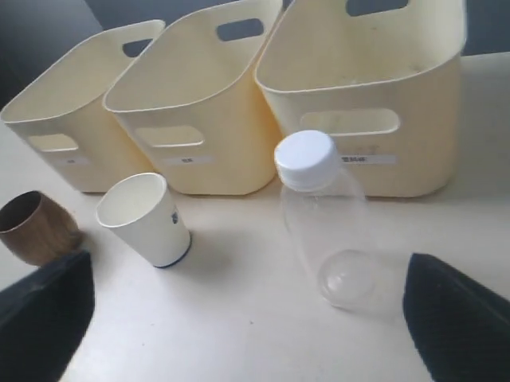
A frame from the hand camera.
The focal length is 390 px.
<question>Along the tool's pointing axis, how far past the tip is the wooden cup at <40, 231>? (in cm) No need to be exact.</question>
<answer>30 cm ahead.</answer>
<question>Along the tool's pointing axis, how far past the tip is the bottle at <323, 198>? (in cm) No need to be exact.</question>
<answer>13 cm ahead.</answer>
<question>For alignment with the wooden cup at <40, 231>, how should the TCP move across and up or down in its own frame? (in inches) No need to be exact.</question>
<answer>It's 9 in left and 6 in down in the gripper's frame.</answer>
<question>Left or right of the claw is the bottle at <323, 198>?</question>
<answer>That's right.</answer>
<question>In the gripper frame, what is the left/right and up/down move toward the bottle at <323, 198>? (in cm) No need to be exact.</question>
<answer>The in-plane displacement from the gripper axis to the bottle at <323, 198> amounts to 5 cm right and 3 cm down.</answer>
